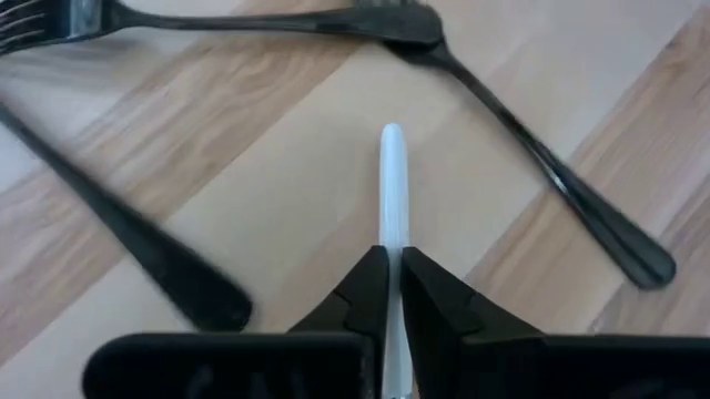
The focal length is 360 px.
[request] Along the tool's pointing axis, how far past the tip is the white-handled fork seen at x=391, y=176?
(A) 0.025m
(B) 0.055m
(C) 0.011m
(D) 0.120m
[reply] (A)
